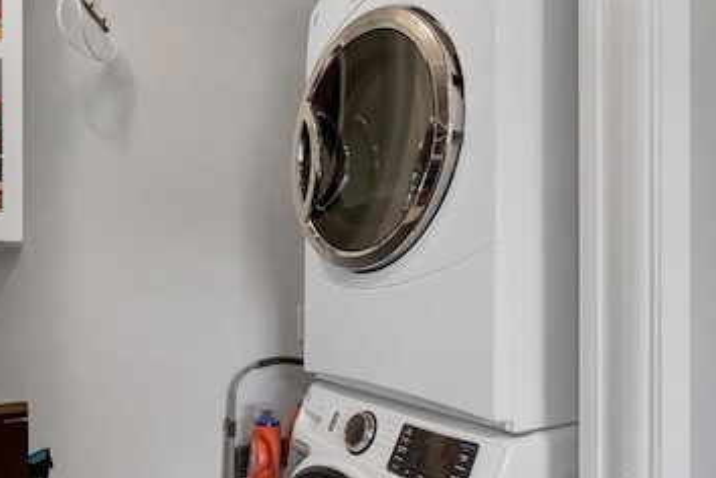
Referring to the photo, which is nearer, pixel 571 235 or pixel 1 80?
pixel 571 235

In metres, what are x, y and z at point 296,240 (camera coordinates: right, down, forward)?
(-0.23, 0.01, 2.01)

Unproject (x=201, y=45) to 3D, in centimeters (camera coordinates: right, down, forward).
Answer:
(-53, -64, 187)

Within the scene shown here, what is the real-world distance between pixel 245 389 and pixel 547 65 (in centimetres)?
139

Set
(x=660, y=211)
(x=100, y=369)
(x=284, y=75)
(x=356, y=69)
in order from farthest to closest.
(x=284, y=75), (x=100, y=369), (x=356, y=69), (x=660, y=211)

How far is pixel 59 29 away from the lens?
163 centimetres

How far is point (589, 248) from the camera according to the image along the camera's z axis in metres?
0.82

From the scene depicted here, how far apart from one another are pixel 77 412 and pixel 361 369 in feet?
3.25

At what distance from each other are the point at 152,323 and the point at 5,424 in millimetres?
516

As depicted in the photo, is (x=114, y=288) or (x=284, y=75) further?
(x=284, y=75)

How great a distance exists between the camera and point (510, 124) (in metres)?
0.89

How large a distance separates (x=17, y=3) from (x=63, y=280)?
2.39 ft

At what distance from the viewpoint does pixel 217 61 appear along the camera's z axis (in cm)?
190

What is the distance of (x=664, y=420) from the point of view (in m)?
0.72

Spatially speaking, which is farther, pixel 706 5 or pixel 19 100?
pixel 19 100

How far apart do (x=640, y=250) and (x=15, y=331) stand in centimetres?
157

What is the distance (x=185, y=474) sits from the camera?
1691 millimetres

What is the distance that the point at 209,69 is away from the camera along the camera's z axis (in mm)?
1881

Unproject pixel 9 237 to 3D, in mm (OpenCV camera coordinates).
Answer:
(-846, 3, 1272)

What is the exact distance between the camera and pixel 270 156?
1.97 m

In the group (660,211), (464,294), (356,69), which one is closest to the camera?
(660,211)

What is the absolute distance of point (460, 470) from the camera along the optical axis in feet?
2.76

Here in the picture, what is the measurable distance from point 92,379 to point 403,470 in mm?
1114
